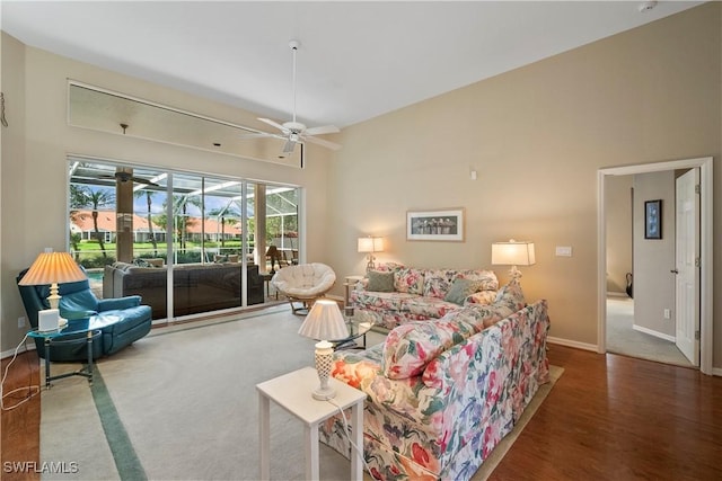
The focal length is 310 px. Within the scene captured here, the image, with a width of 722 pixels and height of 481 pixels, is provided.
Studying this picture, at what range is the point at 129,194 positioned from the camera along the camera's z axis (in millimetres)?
4707

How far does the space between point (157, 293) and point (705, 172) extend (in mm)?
7066

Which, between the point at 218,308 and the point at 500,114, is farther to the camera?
the point at 218,308

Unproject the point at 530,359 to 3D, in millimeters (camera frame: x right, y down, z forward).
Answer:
(1413, 995, 2613)

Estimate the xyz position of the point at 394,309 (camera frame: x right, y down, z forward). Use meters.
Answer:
(0.48, 0.99, 4.52)

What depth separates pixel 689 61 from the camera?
3256mm

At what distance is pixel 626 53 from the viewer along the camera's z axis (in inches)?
142

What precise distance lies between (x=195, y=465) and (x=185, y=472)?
6 cm

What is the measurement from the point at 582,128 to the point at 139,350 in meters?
6.04

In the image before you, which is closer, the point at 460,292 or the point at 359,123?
the point at 460,292

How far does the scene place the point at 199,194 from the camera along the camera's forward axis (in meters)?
5.40

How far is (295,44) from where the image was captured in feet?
12.2

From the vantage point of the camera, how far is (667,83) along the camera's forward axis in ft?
11.1

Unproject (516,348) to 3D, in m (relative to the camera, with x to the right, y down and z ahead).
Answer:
(1.13, 0.79, 2.28)

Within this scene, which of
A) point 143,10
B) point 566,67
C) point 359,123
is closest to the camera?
point 143,10

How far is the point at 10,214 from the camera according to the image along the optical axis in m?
3.62

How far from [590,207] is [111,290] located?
6719mm

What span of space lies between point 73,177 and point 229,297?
285 centimetres

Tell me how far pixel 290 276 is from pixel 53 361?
10.4 feet

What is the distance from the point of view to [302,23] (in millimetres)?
3396

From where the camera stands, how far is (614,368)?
3.32 m

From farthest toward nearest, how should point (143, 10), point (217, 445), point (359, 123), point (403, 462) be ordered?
point (359, 123) > point (143, 10) > point (217, 445) > point (403, 462)

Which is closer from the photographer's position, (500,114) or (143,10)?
(143,10)
